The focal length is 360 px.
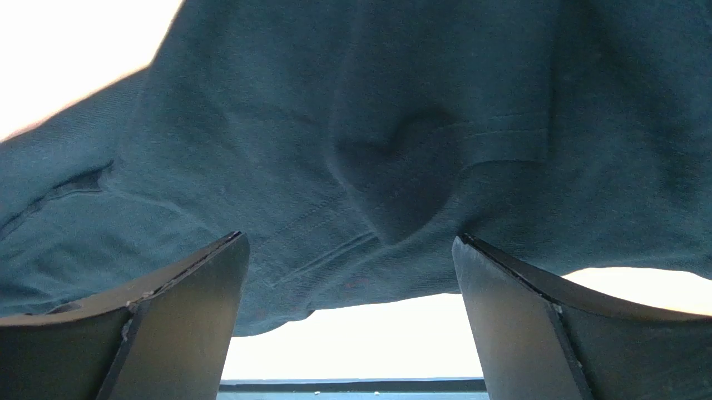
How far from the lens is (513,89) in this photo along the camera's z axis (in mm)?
119

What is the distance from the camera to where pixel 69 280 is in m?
0.249

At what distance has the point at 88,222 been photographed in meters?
0.219

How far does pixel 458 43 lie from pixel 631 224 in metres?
0.095

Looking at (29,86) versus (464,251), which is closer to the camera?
(464,251)

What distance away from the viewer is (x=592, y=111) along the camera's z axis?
119 millimetres

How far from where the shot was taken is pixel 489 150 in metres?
0.132

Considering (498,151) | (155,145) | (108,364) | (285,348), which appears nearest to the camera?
(108,364)

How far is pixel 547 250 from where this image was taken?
15.0 cm

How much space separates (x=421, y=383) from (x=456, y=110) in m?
0.261

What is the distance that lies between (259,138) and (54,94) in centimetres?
11.9

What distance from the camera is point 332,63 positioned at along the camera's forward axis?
0.442 feet

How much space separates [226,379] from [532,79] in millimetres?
434

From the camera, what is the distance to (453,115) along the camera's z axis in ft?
0.428

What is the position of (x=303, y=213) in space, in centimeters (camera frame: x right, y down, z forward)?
(-2.3, 0.7, 17.5)

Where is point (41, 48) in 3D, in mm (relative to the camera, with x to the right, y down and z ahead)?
(-145, -71, 167)

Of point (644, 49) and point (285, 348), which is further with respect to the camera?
point (285, 348)
